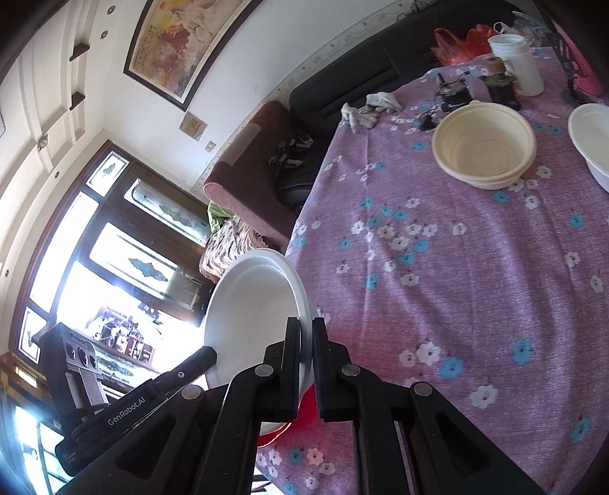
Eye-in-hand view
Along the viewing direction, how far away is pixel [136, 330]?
Approximately 2.461 m.
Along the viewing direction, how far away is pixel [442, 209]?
Approximately 0.255 m.
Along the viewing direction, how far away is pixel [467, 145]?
Approximately 0.237 m.
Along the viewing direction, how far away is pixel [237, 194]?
Approximately 1.291 m.
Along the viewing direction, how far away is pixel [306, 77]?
Approximately 1.345 m.
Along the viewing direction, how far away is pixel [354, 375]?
Approximately 0.075 m.
